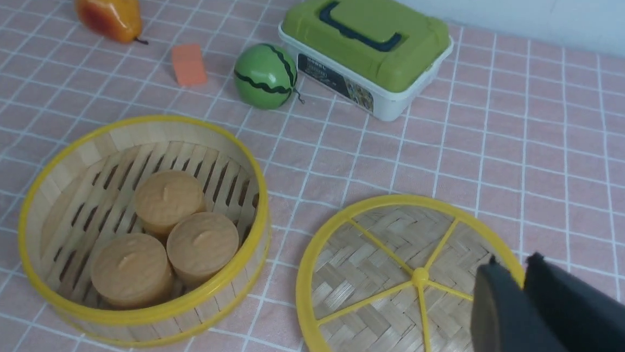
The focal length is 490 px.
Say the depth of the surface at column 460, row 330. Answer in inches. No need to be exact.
16 inches
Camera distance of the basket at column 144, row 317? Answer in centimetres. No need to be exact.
36 centimetres
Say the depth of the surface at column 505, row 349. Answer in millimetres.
78 millimetres
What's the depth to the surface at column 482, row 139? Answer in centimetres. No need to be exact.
56 centimetres
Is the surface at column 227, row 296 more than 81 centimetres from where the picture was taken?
No
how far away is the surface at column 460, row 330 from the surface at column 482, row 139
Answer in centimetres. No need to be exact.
24 centimetres
